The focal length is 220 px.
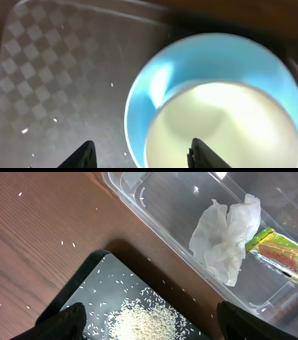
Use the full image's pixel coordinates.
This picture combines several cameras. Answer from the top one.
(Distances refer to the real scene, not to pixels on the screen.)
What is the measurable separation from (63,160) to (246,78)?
175mm

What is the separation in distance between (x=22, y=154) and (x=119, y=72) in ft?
0.404

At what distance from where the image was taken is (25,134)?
20.6 centimetres

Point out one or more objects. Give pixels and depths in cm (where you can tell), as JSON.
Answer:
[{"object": "brown tray", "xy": [25, 129], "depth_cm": 20.5}, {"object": "light blue bowl", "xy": [151, 89], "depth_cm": 15.2}, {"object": "white cup", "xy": [231, 134]}]

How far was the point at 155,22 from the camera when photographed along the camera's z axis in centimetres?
19.3

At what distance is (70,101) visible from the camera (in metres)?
0.202

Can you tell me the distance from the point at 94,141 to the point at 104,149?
12mm

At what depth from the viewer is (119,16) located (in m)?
0.192

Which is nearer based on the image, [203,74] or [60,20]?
[203,74]

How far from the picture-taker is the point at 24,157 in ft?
0.686

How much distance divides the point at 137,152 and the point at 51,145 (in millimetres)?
98

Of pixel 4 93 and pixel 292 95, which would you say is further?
pixel 4 93

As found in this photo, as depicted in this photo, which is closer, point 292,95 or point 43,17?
point 292,95

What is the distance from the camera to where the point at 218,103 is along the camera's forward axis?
179 millimetres

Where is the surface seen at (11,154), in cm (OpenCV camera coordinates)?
(-13.3, 6.8, 20.9)

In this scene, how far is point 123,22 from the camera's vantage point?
0.193 meters

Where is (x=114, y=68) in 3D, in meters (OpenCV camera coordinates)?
(-0.031, -0.014, 0.198)

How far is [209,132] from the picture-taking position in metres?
0.185
